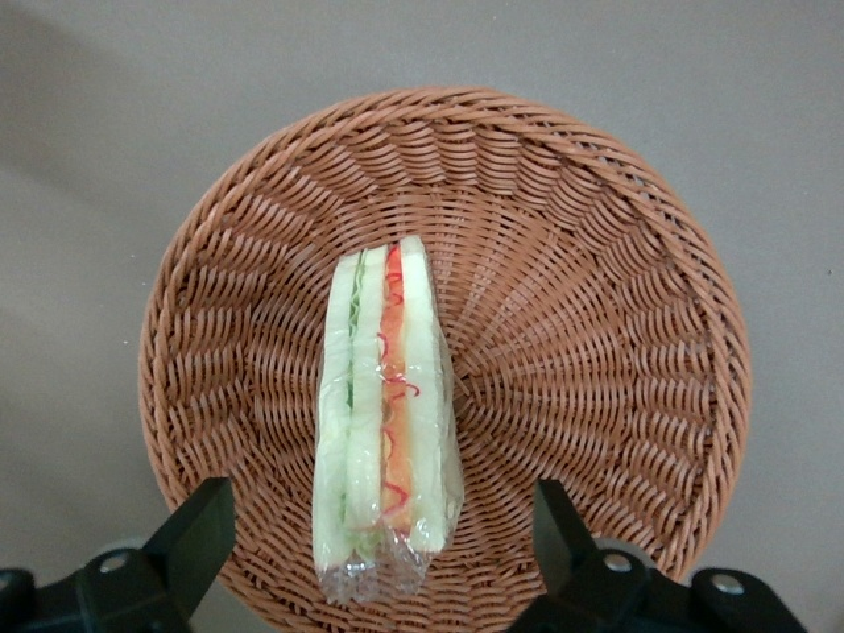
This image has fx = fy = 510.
Q: In the wrist-mounted camera's picture, how far above or below the tool's aim does the sandwich at (384, 409) appear?
A: 1.3cm up
Q: Still short of the sandwich at (384, 409) after the jaws advance 7.8cm straight ahead?
A: No
Q: How far do I shift left or right to line up with the sandwich at (384, 409)?
A: 0.4cm to the left
